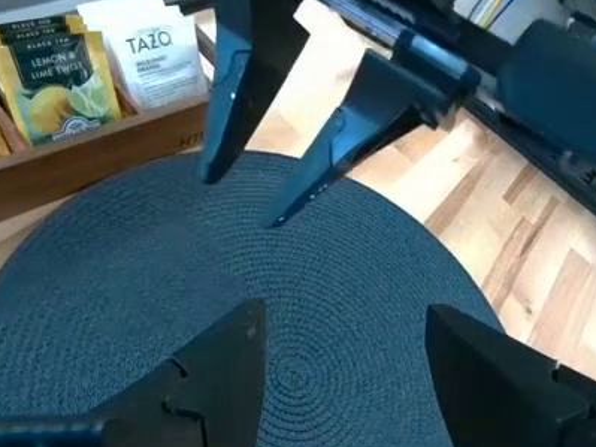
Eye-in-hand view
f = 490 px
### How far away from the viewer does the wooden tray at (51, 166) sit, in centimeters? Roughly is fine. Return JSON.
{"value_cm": 30}

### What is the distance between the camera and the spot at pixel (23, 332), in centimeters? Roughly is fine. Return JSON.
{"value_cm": 27}

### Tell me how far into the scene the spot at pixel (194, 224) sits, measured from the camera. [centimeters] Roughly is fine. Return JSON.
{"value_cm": 35}

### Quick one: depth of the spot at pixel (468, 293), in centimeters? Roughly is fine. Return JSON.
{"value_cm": 40}

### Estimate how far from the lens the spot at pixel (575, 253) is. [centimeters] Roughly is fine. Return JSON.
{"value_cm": 49}

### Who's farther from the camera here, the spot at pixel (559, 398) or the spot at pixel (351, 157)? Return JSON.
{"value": "spot at pixel (351, 157)"}

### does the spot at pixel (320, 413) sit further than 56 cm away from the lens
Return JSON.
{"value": false}

